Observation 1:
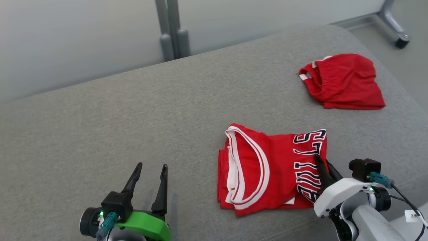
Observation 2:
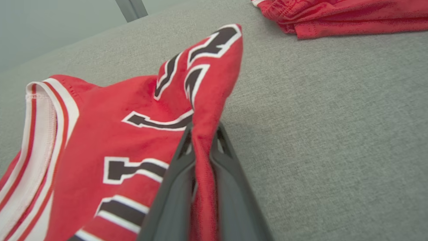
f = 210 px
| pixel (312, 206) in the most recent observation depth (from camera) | 133 millimetres. |
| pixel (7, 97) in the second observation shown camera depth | 285 millimetres. |
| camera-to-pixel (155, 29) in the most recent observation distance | 310 millimetres. |
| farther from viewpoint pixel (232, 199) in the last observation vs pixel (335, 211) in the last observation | Pixel (335, 211) in the last observation. |
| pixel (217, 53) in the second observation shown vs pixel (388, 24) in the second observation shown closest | Pixel (217, 53) in the second observation shown. |
